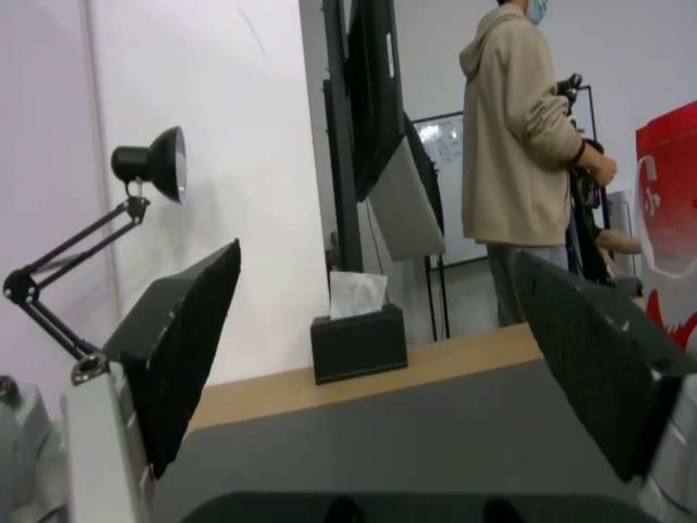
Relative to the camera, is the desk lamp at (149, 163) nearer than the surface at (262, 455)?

No.

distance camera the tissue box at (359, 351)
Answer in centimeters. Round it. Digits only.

74

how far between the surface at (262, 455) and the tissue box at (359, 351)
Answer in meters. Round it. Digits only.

0.29

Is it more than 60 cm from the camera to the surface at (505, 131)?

Yes.

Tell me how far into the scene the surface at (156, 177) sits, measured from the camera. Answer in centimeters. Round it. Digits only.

72

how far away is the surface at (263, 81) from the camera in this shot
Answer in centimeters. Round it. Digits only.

91

